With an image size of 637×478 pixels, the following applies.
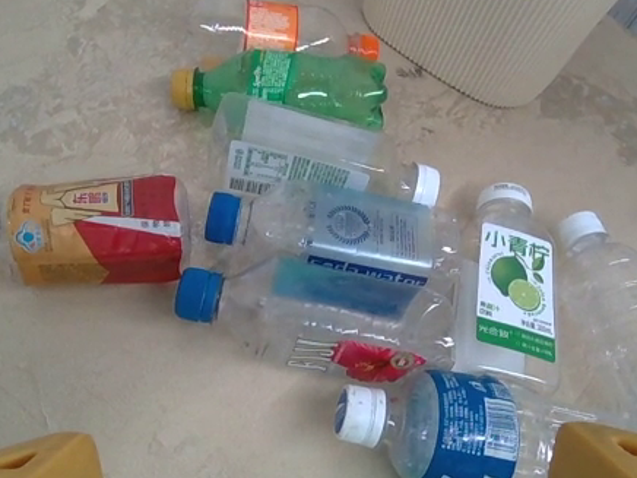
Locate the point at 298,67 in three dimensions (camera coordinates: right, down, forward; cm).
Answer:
(-1.4, -12.4, 41.4)

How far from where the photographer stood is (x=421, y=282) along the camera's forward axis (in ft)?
1.152

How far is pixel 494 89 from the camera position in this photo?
20.84 inches

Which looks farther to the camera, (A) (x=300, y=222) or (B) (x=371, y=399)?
(A) (x=300, y=222)

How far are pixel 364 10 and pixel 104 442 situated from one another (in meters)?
0.461

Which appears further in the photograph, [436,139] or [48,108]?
[436,139]

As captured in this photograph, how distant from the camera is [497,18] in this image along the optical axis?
481 mm

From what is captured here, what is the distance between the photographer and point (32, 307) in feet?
1.096

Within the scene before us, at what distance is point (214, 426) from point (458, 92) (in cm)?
37.9

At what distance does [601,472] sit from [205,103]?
1.315ft

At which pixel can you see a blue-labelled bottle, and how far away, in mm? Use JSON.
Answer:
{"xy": [446, 431], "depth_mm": 285}

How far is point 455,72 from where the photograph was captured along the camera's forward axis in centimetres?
53.2

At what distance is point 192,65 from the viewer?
47.8cm

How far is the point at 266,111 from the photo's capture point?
37.0 cm

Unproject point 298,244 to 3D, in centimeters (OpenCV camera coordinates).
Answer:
(-1.2, 0.4, 34.3)

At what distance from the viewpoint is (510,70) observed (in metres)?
0.513

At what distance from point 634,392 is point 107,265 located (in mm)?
330

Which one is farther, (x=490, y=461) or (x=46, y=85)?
(x=46, y=85)
